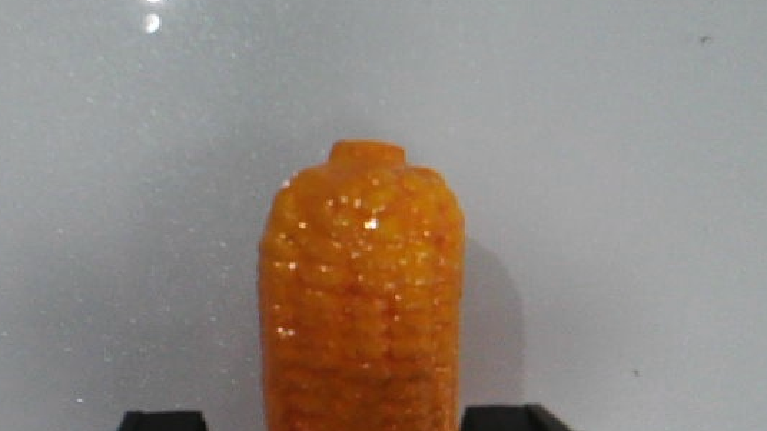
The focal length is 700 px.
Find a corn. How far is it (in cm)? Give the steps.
Pixel: (365, 231)
Edges: (264, 385), (457, 385)
Span in the image = 457 − 264 = 193 px
True span ≈ 4.0 cm
Distance = focal length × true span ÷ span in the image = 700 × 4.0 ÷ 193 = 14.5 cm
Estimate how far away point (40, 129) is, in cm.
19.8
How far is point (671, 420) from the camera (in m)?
0.174
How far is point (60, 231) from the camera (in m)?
0.196
